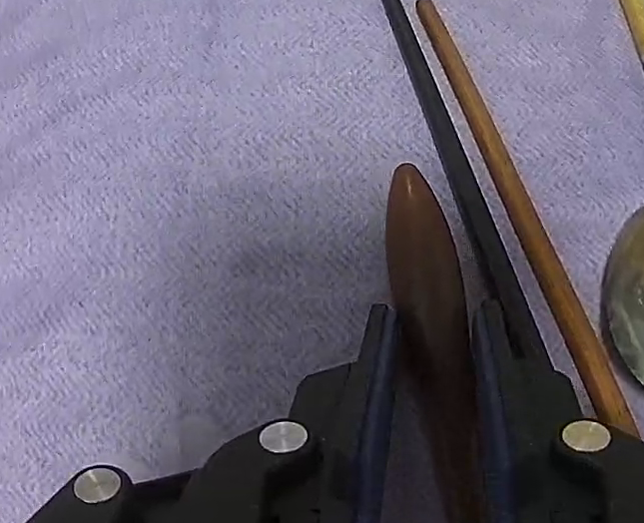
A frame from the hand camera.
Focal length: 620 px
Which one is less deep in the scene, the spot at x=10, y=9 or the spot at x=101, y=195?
spot at x=101, y=195
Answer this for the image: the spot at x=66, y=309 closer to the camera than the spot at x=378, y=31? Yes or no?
Yes
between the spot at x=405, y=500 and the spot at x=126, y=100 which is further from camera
spot at x=126, y=100
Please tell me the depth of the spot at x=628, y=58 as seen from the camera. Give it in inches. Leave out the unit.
6.1
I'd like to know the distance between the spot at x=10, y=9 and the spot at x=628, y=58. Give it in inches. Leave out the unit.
7.8
